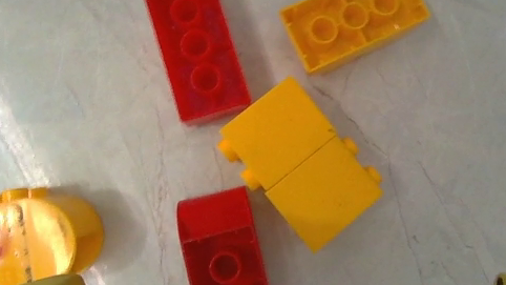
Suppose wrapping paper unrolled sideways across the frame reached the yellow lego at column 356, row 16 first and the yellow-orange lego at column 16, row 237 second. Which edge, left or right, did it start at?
Right.

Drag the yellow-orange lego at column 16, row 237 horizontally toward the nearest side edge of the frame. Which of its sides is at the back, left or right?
Right.

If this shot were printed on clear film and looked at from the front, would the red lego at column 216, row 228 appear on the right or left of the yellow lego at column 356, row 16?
Left.

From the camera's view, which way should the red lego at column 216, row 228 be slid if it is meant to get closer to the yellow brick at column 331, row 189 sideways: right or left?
Right.

